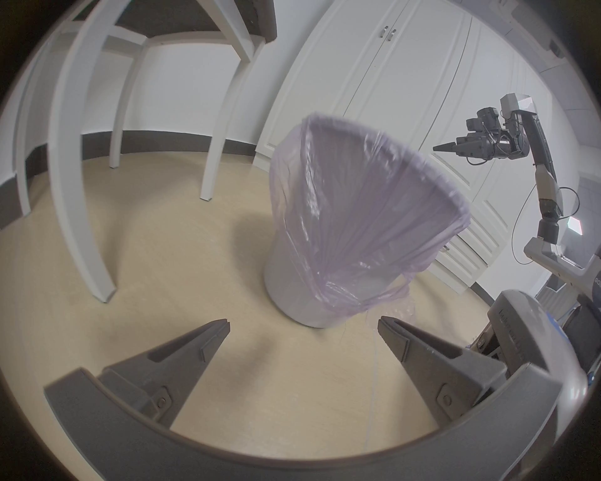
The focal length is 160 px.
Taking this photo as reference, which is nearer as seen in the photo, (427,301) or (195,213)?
(195,213)

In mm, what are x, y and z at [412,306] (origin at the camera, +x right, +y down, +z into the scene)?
(340, 197, 410)

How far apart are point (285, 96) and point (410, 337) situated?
106.3 cm

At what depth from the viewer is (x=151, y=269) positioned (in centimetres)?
18.0

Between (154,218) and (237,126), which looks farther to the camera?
(237,126)

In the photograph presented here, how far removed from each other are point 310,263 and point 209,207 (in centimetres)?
33.6

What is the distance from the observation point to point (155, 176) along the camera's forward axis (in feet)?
1.199

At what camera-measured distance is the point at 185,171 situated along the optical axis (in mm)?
477

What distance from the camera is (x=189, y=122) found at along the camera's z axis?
582 mm

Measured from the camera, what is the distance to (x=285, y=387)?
0.147 meters

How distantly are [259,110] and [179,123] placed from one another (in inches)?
23.57

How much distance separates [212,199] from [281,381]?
441 millimetres

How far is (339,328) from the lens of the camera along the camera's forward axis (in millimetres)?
252

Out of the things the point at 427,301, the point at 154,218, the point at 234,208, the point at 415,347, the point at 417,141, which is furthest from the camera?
the point at 417,141

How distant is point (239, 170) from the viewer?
29.15 inches

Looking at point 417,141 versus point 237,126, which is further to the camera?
point 237,126

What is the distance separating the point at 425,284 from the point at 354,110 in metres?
0.884

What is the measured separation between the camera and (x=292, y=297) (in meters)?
0.200

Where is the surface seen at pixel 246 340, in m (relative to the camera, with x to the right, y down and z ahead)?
(-0.066, 0.123, 0.175)

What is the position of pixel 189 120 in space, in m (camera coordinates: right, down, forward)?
(-0.530, -0.580, 0.570)

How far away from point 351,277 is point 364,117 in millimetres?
834

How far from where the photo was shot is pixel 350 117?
2.144 ft

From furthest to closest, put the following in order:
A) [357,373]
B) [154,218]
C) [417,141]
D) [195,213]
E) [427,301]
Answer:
[417,141], [427,301], [195,213], [154,218], [357,373]
